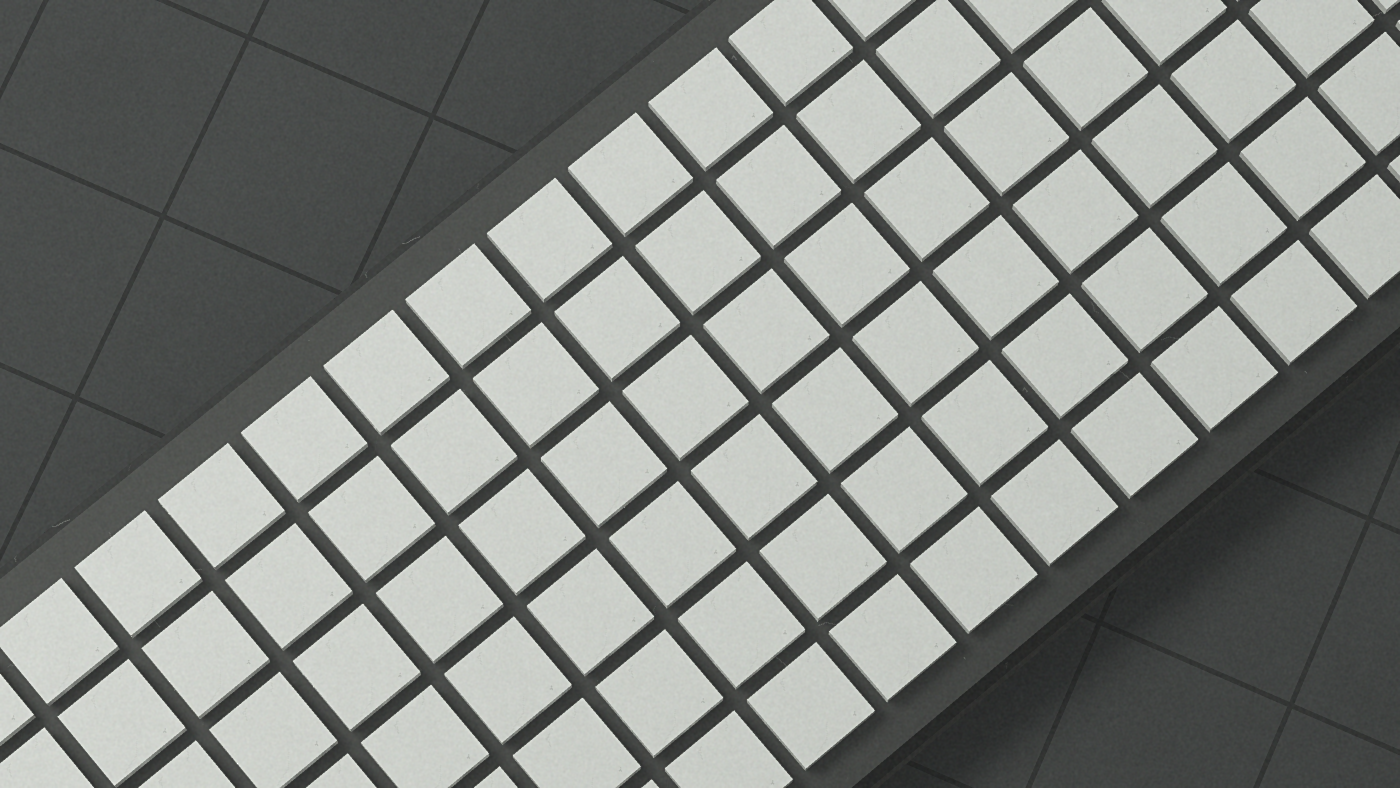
- the surface at (330, 34) distance to camera (cm): 96
- direct distance the surface at (997, 535)–the surface at (595, 580) (cm): 7
- est. distance the surface at (190, 740) to the surface at (233, 751) (cm): 1
- point-to-point distance the surface at (176, 499)–the surface at (1254, 316) (cm): 20
